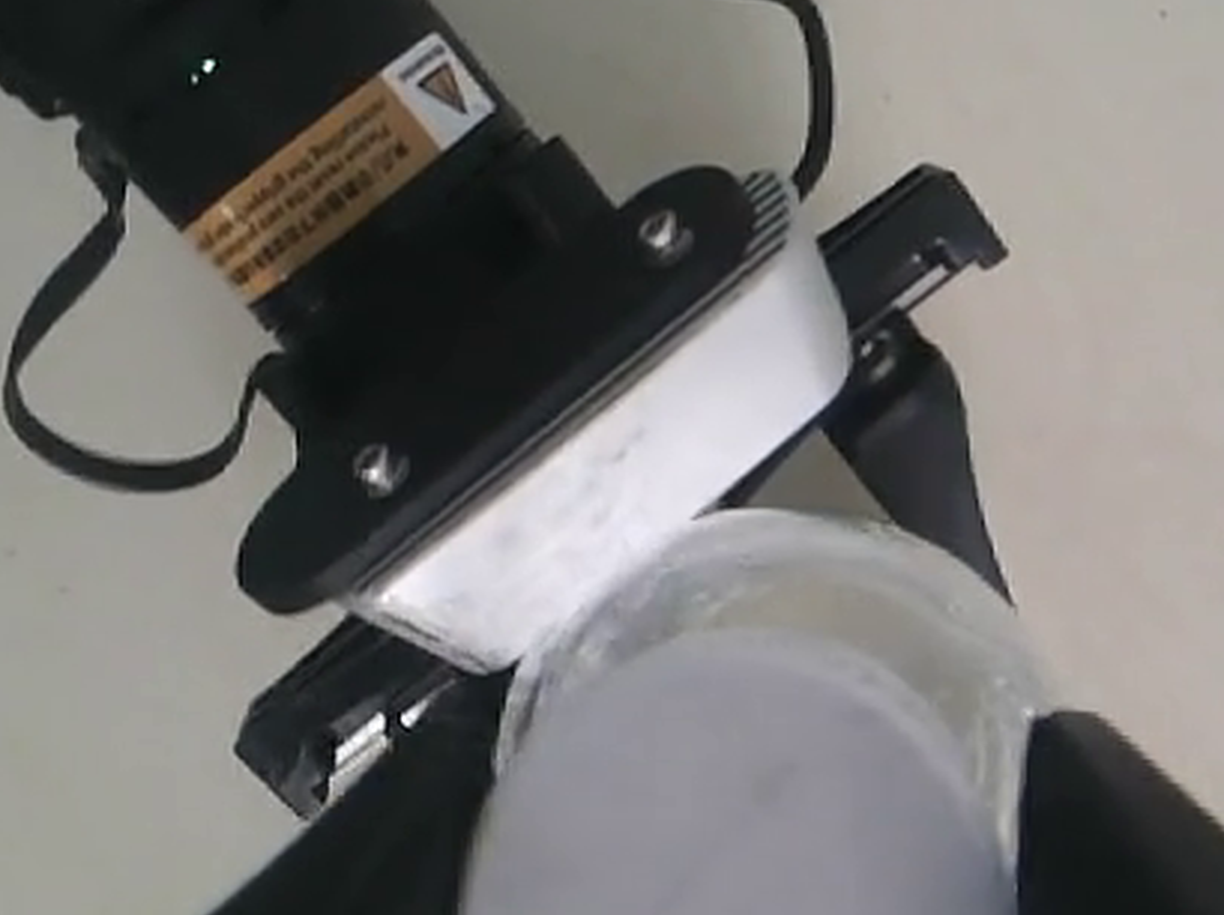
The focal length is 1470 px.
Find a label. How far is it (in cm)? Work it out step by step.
Location: (387, 130)
Edge pixels: (220, 267), (466, 67)
Size in the image = √((466 − 220)² + (267 − 67)²) = 317 px
Actual size ≈ 5.2 cm
Distance = focal length × actual size ÷ size in the image = 1470 × 5.2 ÷ 317 = 24.1 cm
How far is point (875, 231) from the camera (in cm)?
26.8
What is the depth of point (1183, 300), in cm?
34.0
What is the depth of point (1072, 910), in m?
0.104
